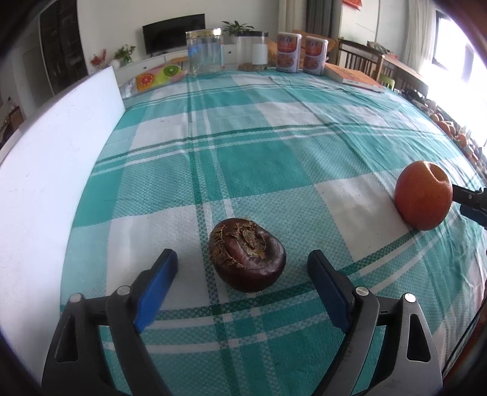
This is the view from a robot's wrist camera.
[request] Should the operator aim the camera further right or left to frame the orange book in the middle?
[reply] right
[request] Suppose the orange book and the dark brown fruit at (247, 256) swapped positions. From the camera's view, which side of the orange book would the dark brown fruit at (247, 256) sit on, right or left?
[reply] right
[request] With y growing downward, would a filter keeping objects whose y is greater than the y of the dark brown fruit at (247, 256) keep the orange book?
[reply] no
